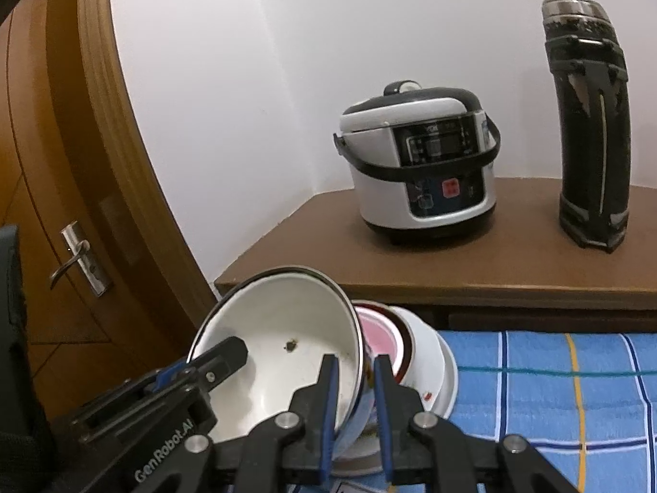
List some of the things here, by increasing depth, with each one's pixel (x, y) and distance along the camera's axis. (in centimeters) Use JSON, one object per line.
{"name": "white plate", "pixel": [362, 458], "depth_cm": 21.2}
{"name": "white plate", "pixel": [428, 370], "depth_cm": 24.5}
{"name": "white rice cooker", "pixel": [421, 160], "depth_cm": 31.1}

